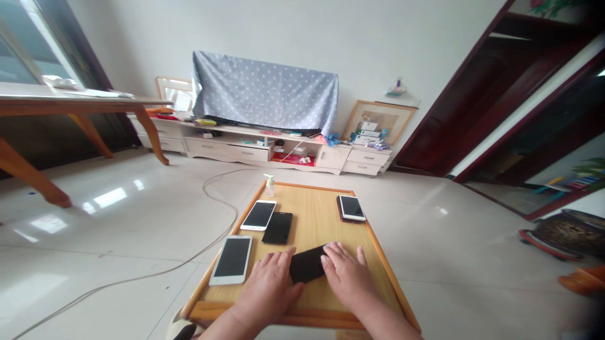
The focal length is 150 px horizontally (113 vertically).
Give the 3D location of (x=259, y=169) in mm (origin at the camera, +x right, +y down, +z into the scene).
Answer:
(-521, -83, 1758)

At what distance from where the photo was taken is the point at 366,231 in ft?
1.65

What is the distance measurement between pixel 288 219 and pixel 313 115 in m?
1.49

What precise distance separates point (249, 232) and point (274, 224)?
0.07 metres

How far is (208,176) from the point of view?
66.67 inches

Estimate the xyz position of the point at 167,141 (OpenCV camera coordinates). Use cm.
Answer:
(-165.6, -53.0, 182.8)

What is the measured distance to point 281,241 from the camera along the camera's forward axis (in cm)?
41.2

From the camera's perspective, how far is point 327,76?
1.39 m

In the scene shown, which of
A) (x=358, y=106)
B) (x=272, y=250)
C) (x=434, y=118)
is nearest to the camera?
(x=272, y=250)

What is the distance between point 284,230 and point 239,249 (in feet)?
0.42

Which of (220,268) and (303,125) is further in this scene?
(303,125)

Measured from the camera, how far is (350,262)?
323 millimetres

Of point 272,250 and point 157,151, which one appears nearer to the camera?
point 272,250

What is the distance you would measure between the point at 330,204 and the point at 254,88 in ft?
5.31

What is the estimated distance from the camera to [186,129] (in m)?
1.71

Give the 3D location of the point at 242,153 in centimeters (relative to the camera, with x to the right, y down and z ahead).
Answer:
(-71.2, -32.9, 174.6)

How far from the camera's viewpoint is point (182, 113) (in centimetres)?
176.6

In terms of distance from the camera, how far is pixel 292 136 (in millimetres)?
1728

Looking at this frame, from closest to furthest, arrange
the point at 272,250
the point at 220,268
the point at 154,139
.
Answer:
the point at 220,268, the point at 272,250, the point at 154,139

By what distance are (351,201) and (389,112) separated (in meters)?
1.80

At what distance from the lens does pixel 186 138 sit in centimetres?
178.1

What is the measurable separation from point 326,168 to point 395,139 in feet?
3.49

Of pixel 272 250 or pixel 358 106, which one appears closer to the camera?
pixel 272 250
